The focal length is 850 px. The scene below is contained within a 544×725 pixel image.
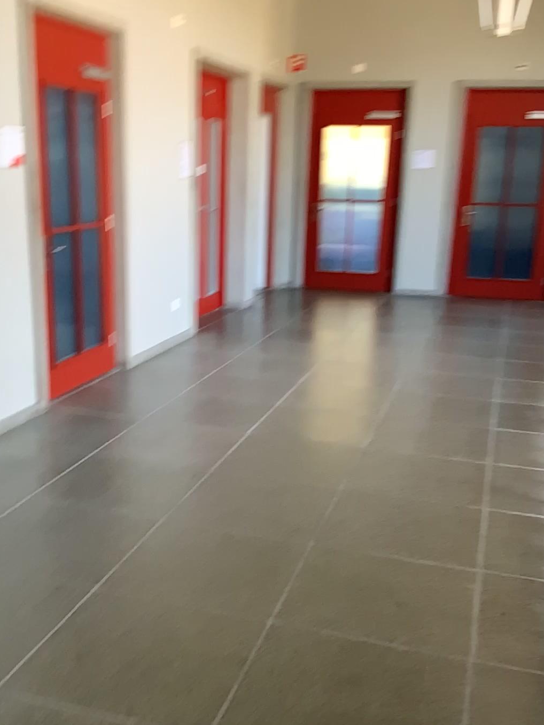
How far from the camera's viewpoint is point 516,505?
4089mm

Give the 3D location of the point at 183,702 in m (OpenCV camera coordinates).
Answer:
(-0.26, 1.02, 2.52)

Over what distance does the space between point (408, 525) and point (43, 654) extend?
1.76 m

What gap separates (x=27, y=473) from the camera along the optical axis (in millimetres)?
4306

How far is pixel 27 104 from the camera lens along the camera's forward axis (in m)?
4.77

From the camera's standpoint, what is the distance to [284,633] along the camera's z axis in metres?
2.92

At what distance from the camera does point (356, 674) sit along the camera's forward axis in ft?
8.85

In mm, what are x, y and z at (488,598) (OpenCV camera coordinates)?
(805, 878, 3199)

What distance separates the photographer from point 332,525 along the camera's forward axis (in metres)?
3.80

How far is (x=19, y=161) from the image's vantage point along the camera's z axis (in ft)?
15.6

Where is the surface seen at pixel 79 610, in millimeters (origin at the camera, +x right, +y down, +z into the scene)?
(-685, 883, 2996)

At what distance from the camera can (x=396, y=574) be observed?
3368 millimetres

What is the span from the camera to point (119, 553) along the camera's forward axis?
136 inches
